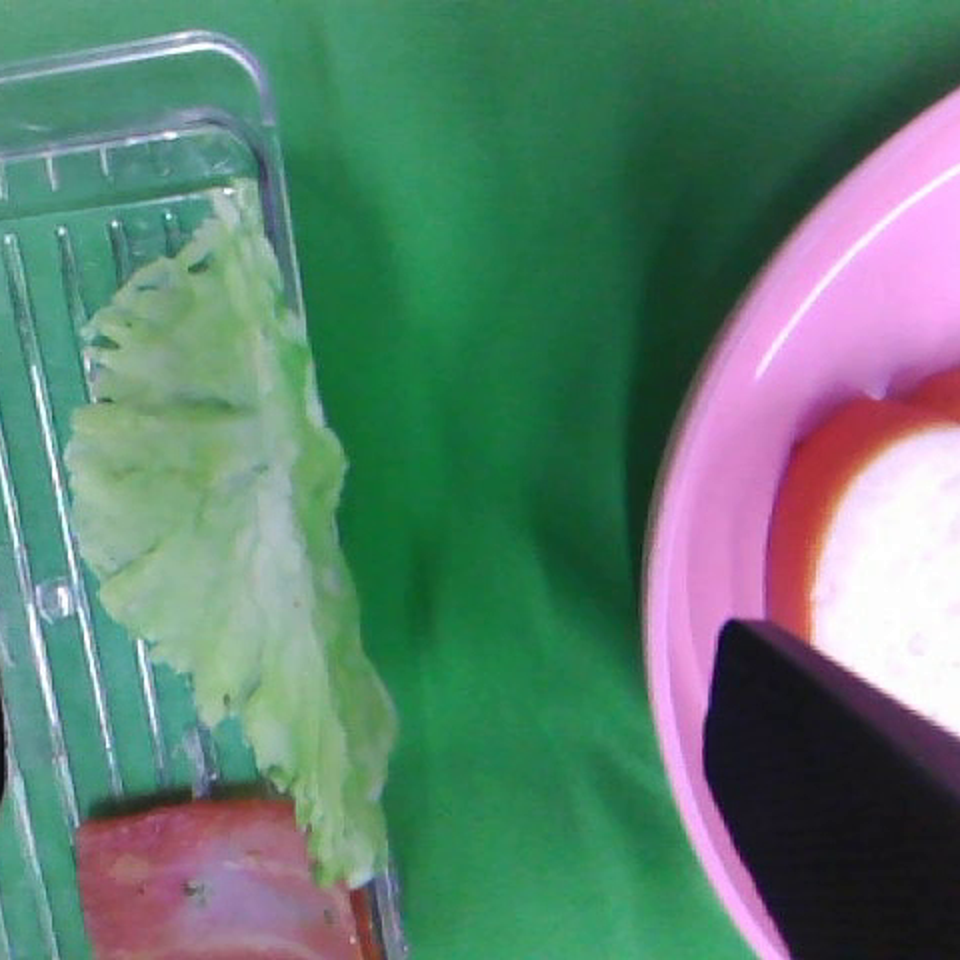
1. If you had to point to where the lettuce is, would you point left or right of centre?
Left.
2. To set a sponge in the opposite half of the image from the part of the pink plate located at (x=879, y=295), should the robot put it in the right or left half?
Left.
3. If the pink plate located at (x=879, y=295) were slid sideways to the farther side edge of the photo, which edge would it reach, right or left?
Left.
